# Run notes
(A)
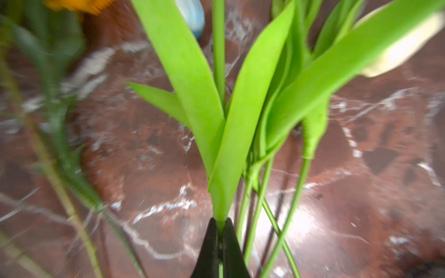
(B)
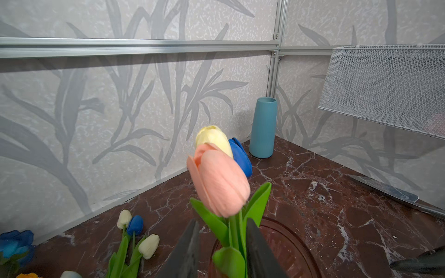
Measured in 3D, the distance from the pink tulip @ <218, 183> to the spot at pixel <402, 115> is 632mm.
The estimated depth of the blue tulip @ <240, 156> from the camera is 156mm.
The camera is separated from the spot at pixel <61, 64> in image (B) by 329mm.
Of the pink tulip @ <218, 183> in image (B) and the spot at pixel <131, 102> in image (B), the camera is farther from the spot at pixel <131, 102> in image (B).
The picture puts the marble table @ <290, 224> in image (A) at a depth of 138mm.
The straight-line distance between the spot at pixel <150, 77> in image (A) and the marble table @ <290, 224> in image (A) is 163mm.
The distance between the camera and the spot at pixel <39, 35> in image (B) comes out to 298mm.
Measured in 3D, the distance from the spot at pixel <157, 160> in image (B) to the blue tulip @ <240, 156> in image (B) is 462mm.
